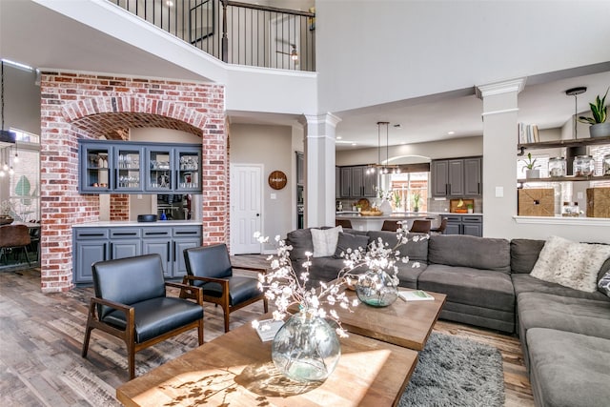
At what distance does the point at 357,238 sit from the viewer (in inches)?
162

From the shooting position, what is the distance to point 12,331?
2902 millimetres

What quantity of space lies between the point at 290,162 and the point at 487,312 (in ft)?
16.7

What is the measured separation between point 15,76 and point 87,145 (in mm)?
3875

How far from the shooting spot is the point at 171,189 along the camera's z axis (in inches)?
188

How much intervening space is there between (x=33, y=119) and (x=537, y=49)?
9.51m

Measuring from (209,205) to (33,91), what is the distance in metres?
5.59

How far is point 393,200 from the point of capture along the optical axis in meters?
9.17

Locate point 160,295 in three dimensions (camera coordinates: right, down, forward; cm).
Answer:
(-128, 82, 265)

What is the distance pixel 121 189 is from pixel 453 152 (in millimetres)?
7826

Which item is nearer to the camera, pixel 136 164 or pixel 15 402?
pixel 15 402

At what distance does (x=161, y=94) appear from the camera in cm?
451

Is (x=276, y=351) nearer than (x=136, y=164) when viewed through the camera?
Yes

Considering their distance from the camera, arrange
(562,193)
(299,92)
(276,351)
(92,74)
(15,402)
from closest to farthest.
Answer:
(276,351) → (15,402) → (92,74) → (299,92) → (562,193)

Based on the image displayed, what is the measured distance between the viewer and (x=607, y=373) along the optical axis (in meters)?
1.44

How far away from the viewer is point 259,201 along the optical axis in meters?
6.95

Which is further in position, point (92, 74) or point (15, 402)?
point (92, 74)

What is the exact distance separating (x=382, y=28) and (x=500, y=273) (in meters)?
3.83

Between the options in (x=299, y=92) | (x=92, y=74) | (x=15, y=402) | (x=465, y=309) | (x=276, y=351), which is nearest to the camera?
(x=276, y=351)

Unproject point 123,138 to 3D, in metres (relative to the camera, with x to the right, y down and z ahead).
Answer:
(-3.81, -1.36, 6.28)

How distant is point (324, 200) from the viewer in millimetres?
5254

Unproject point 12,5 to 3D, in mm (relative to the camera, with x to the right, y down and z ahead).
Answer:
(-2700, -1832, 2762)

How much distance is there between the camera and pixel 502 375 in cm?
214
